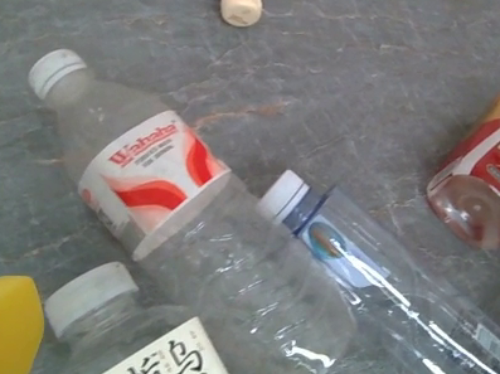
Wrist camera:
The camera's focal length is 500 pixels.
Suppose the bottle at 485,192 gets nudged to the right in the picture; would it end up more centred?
no
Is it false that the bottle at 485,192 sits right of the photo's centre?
no
